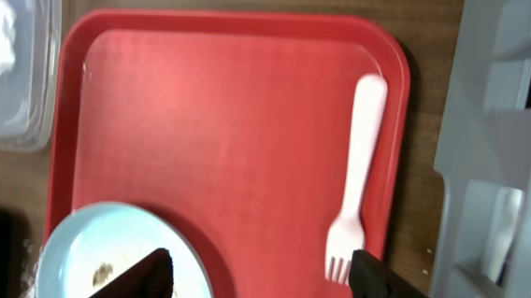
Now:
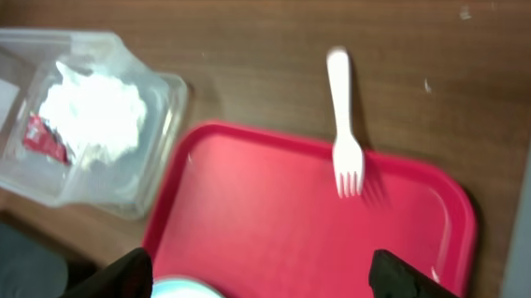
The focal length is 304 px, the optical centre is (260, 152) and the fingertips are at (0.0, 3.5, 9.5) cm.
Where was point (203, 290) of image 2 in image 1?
[133, 212]
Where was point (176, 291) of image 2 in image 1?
[104, 219]
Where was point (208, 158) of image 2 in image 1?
[106, 60]
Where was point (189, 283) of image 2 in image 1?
[116, 207]
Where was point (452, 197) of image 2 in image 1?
[385, 52]
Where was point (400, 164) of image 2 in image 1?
[327, 23]
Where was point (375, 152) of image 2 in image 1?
[297, 15]
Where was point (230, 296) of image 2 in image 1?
[167, 215]
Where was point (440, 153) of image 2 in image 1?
[372, 6]
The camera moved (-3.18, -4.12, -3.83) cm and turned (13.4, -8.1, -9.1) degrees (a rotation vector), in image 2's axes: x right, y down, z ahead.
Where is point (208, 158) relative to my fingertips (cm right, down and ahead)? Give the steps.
In image 1: (106, 60)
Lens distortion: small
With the camera's turn undone = (106, 60) rotated by (-13.4, 8.1, 9.1) degrees = (172, 119)
Shift in y = 119 - 158 = -39 px
Pixels from centre = 119 - 152 = -33 px
Depth = (focal length · move down - pixels from centre · move ahead) / shift = (304 · (-4.12) - (-33) · (-3.83)) / (-39) = (-1252.48 - 126.39) / (-39) = -1378.87 / (-39) = 35.4 cm
Right of the camera = (x - centre x) · depth / focal length = (208 - 260) · 35.4 / 304 = -6.1 cm
Down from the camera = (y - centre y) · depth / focal length = (158 - 152) · 35.4 / 304 = 0.7 cm
Offset = (right, down, depth) - fingertips = (-6.1, 0.7, 35.4) - (0.0, 3.5, 9.5) = (-6.1, -2.8, 25.9) cm
Is that point where the fingertips would close? no
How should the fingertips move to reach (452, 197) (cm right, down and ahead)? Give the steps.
In image 1: (385, 52)
Lens distortion: small
With the camera's turn undone = (385, 52) rotated by (-13.4, 8.1, 9.1) degrees = (442, 147)
Shift in y = 147 - 197 = -50 px
Pixels from centre = 147 - 152 = -5 px
Depth = (focal length · move down - pixels from centre · move ahead) / shift = (304 · (-4.12) - (-5) · (-3.83)) / (-50) = (-1252.48 - 19.15) / (-50) = -1271.63 / (-50) = 25.4 cm
Right of the camera ≈ 16.2 cm
Down from the camera ≈ 3.8 cm
Offset = (right, down, depth) - fingertips = (16.2, 3.8, 25.4) - (0.0, 3.5, 9.5) = (16.2, 0.3, 15.9) cm
Is that point where the fingertips would close? no
